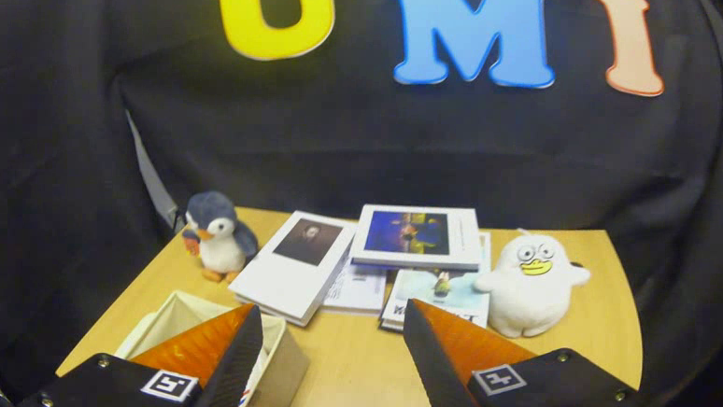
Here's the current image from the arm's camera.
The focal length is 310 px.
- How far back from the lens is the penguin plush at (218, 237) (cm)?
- That's 55.6cm.
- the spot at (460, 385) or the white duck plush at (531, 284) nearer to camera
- The spot at (460, 385) is nearer.
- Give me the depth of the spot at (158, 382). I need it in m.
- Depth: 0.059m.
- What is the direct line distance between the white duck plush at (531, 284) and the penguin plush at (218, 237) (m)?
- About 0.571m apart.
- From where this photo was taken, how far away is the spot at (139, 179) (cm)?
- About 98.7cm.
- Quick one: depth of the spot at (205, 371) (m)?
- Its depth is about 0.078m.
